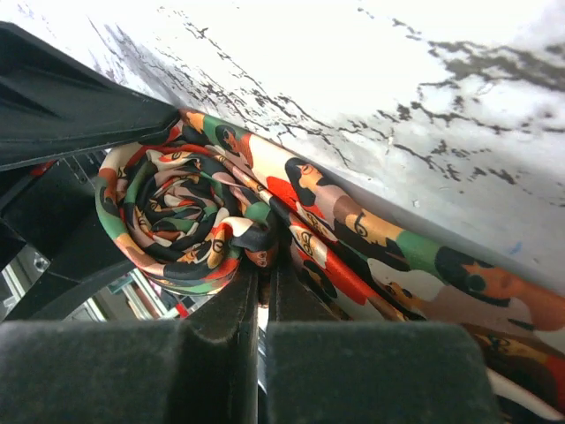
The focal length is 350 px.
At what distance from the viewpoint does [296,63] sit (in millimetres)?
73

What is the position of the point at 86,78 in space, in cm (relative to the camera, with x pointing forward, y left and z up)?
(13.6, 7.9, 5.4)

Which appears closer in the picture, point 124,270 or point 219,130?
point 219,130

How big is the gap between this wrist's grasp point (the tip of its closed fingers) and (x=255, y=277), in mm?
38

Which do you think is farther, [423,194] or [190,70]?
[190,70]

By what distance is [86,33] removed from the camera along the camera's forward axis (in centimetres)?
18.5

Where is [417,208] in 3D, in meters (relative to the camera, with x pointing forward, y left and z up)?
(0.071, -0.027, 0.001)

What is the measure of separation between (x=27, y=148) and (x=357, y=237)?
4.68 inches

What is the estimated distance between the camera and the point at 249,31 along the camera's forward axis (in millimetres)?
79

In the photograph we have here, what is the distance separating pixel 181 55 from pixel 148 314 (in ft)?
7.34

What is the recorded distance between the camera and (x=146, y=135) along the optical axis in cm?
13.3

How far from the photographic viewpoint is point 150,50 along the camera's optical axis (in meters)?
0.13

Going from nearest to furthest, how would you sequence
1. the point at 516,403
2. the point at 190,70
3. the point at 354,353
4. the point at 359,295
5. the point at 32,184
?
the point at 354,353, the point at 516,403, the point at 359,295, the point at 190,70, the point at 32,184

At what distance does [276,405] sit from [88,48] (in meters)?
0.23

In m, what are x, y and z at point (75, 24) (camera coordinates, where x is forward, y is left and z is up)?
(0.193, 0.118, 0.107)

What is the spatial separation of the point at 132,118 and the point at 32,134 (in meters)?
0.03

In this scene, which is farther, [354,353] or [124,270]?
[124,270]

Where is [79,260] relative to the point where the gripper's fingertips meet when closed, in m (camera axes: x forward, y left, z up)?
(0.043, 0.109, -0.006)

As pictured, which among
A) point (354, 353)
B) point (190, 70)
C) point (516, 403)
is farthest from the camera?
point (190, 70)

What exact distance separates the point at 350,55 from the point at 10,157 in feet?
0.41

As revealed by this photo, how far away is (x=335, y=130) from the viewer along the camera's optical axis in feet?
0.25

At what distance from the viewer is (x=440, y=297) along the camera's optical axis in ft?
0.24

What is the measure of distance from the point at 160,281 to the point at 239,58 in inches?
3.14

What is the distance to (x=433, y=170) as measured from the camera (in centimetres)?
6.2

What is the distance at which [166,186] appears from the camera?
0.14m

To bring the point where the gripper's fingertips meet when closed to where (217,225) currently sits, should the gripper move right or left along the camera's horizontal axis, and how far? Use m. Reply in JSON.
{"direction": "left", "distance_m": 0.019}

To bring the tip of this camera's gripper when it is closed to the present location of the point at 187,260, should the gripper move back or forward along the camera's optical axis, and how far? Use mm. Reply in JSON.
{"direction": "back", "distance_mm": 25}
